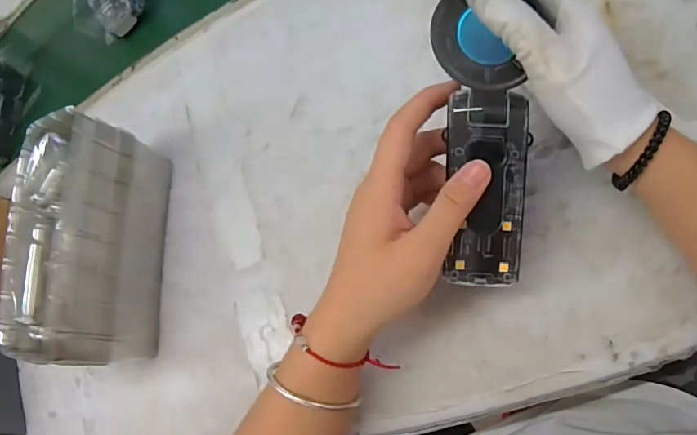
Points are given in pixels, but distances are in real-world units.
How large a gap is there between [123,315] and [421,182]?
26.3 cm

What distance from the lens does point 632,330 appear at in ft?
0.853

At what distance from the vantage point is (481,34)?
0.226m

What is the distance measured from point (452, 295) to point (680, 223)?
0.489ft

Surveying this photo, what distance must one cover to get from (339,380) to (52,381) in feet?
1.295

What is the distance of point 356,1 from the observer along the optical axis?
412 millimetres

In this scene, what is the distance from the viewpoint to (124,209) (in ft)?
1.287

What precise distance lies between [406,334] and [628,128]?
0.189 m

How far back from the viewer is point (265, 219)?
1.281 feet

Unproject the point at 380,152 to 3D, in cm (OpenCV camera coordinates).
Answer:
(1.7, -3.4, 26.3)

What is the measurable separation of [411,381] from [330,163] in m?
0.170

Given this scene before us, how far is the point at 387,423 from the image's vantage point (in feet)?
1.035

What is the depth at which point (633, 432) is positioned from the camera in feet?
1.224

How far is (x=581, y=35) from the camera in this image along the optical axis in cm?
21.1

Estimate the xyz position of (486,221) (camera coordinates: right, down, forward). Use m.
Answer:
(0.076, 0.002, 0.270)

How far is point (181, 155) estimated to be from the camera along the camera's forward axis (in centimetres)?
45.0

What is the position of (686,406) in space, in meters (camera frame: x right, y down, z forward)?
(0.299, 0.170, 0.353)
